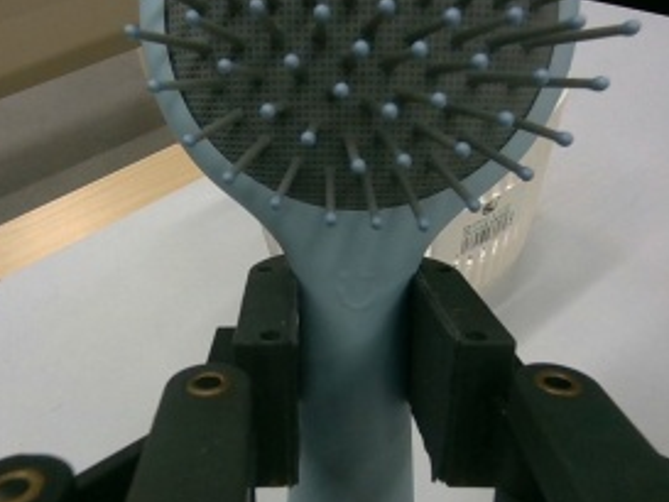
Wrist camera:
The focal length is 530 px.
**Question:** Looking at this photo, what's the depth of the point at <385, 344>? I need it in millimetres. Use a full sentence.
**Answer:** The camera is separated from the point at <385, 344> by 92 millimetres.

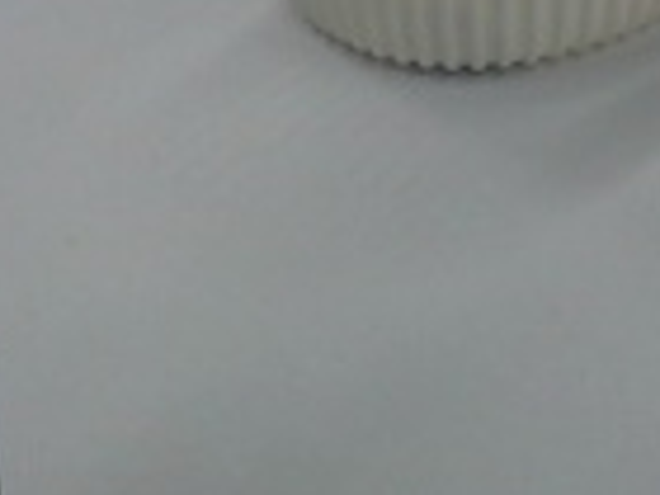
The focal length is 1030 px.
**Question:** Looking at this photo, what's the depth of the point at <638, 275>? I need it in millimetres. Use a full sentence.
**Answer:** The camera is separated from the point at <638, 275> by 224 millimetres.

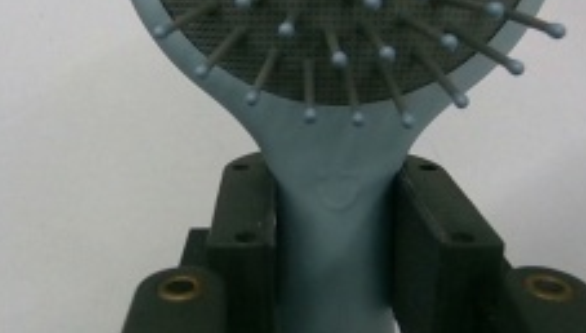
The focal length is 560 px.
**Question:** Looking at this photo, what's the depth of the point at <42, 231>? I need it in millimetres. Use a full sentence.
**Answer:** The camera is separated from the point at <42, 231> by 234 millimetres.

